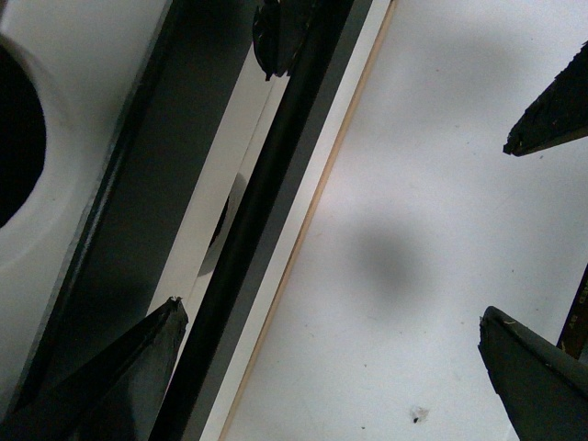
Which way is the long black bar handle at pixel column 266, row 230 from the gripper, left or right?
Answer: left
